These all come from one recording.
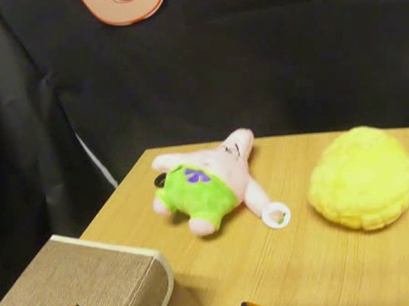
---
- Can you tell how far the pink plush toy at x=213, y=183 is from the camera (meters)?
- approximately 0.493 m
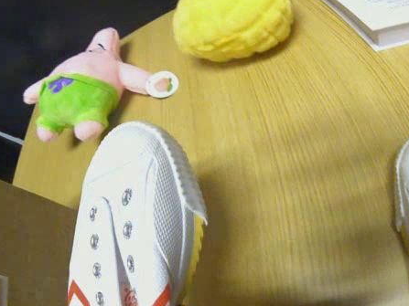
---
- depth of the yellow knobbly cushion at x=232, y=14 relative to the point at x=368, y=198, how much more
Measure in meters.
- approximately 0.071 m
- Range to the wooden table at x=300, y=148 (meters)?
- approximately 0.268 m
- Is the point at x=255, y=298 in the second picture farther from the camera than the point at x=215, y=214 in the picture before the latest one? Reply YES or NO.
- NO
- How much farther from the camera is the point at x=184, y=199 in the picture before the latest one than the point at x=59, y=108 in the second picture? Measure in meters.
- 0.098 m
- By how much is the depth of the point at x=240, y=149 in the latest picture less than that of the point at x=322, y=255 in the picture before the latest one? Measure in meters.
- 0.079 m
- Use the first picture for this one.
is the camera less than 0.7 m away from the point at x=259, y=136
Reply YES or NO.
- NO
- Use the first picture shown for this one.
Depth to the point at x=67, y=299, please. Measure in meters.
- approximately 0.250 m
